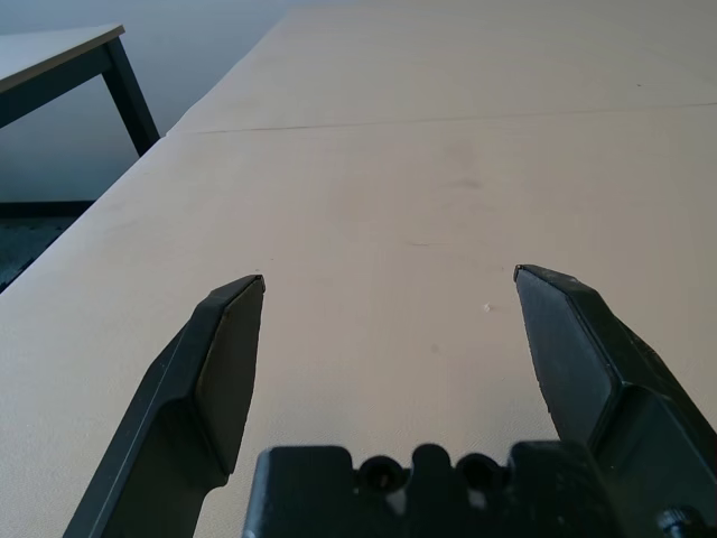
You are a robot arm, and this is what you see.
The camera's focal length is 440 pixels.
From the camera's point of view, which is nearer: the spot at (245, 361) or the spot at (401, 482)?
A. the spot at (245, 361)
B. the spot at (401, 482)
B
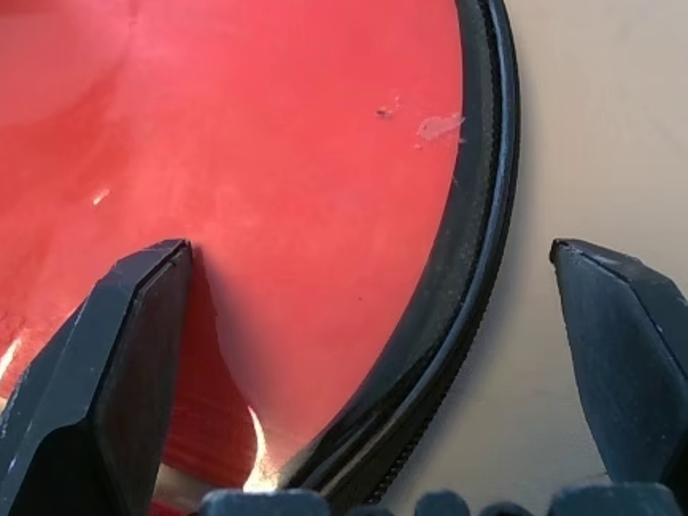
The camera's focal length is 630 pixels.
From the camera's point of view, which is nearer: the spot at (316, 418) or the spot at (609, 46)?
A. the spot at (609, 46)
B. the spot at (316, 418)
B
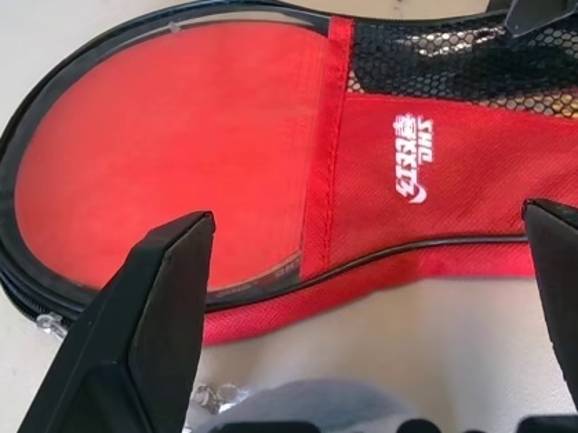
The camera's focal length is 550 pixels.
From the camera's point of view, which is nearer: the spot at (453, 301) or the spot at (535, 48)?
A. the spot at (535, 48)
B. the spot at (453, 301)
B
